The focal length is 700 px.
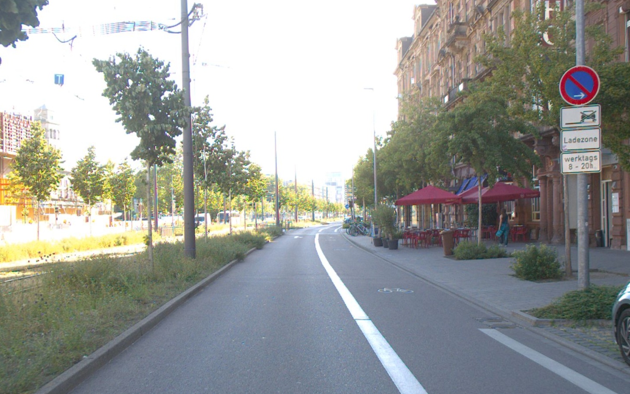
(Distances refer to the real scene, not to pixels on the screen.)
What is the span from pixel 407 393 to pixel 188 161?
15971 millimetres

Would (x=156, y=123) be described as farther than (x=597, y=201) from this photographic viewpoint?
No

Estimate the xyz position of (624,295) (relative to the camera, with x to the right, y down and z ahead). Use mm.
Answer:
(3473, 1055, 7884)

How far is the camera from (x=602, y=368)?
25.5 feet

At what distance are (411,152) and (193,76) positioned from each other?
17.1m

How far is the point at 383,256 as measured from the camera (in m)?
29.6

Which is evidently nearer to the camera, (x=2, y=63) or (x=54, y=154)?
(x=2, y=63)

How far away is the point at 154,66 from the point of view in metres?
16.1

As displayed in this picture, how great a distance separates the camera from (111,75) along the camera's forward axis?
52.3ft

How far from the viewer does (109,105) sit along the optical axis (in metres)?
16.7

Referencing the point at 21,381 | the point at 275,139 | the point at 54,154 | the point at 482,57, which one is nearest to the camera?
the point at 21,381

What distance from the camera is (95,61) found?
53.3 feet

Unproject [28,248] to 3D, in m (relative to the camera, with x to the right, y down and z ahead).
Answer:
(-12.80, 2.21, 31.26)

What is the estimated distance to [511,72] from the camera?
56.9ft

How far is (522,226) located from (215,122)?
15.2 m

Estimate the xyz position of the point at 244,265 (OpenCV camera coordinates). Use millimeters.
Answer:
(-2434, 2280, 24254)

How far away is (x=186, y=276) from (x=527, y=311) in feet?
25.9

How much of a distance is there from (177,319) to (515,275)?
10.3m

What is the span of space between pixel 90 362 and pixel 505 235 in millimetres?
25590

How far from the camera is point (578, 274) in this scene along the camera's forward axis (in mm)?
17550

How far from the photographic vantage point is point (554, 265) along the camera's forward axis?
16.8 m

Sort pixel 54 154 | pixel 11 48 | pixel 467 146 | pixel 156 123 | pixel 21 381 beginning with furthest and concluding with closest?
1. pixel 54 154
2. pixel 467 146
3. pixel 156 123
4. pixel 11 48
5. pixel 21 381

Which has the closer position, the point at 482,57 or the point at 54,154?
the point at 482,57
